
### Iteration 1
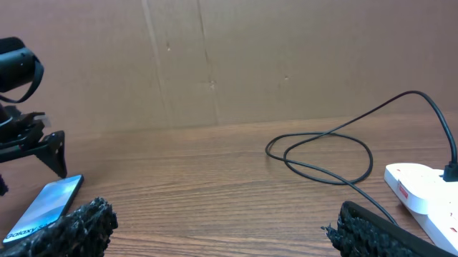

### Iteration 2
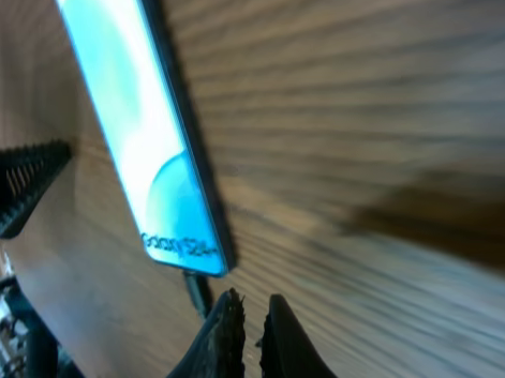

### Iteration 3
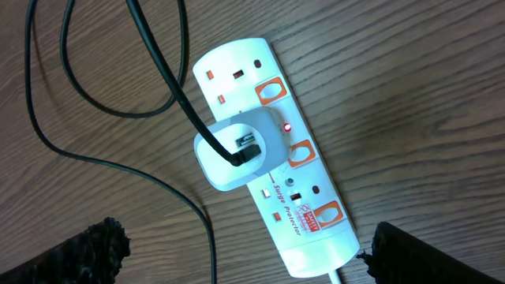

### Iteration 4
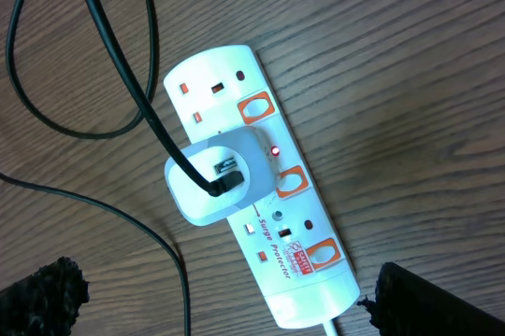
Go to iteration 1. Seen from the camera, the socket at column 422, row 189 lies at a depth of 0.27m.
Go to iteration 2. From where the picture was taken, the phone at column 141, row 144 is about 0.16m away.
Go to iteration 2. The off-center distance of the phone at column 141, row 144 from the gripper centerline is 0.06m left.
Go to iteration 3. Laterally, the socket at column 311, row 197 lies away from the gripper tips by 0.05m right.
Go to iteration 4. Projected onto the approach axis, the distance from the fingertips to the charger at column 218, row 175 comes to 0.09m.
